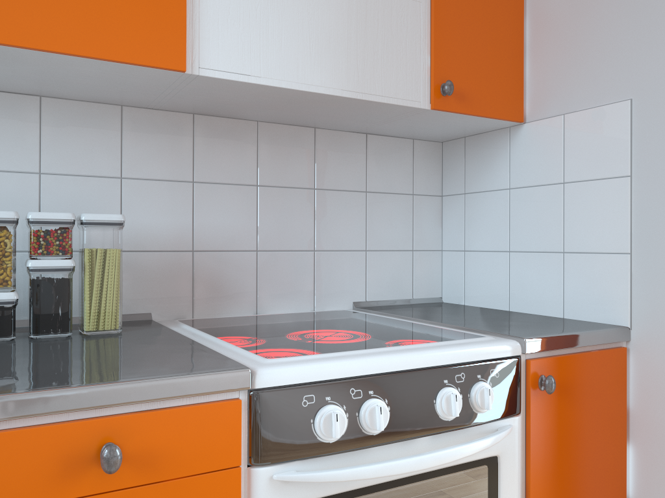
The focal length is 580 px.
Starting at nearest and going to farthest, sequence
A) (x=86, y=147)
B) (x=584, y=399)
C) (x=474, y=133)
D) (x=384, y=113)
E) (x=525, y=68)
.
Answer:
(x=584, y=399), (x=86, y=147), (x=384, y=113), (x=525, y=68), (x=474, y=133)

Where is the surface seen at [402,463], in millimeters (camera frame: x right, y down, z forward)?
(151, 380, 990)

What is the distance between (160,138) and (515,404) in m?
1.07

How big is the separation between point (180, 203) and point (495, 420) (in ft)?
3.07

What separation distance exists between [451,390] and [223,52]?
83cm

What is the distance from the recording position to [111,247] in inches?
49.2

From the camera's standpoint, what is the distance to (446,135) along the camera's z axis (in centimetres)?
185

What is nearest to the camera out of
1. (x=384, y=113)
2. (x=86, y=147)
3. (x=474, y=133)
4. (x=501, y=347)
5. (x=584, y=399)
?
(x=501, y=347)

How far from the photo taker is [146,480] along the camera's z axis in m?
0.83

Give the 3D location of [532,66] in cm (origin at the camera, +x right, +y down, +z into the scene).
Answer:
(62, -50, 164)

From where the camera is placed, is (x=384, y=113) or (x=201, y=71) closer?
(x=201, y=71)

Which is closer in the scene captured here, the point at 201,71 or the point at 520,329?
the point at 201,71

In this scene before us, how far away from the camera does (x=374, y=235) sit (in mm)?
1837

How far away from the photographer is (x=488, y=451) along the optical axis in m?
1.16

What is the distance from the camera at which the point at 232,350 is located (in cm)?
108

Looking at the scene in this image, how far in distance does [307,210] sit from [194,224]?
0.35 m

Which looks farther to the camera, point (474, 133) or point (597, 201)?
point (474, 133)

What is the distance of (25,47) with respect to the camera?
1035 mm

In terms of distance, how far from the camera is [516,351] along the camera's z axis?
1.20 meters

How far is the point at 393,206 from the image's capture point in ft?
6.15

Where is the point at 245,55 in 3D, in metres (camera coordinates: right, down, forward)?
(-0.15, -0.41, 1.25)

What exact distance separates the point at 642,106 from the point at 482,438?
88 centimetres

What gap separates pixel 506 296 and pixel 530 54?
0.71 meters
